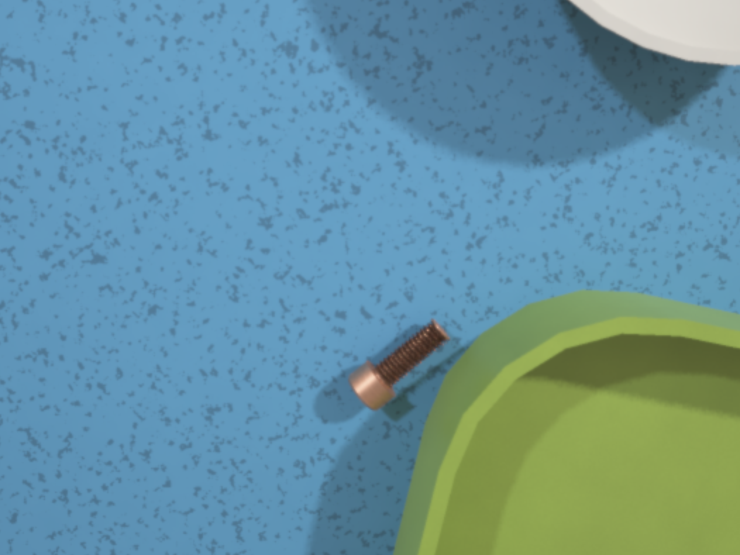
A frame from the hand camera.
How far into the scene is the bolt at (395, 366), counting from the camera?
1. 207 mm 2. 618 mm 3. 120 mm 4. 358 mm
1
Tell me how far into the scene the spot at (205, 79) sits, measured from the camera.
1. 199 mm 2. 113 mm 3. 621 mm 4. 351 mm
1
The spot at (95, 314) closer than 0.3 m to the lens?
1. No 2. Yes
2
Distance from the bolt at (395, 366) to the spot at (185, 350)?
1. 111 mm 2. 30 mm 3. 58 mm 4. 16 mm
3
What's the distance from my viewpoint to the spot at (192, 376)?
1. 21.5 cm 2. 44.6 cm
1
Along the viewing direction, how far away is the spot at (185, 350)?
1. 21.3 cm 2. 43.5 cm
1
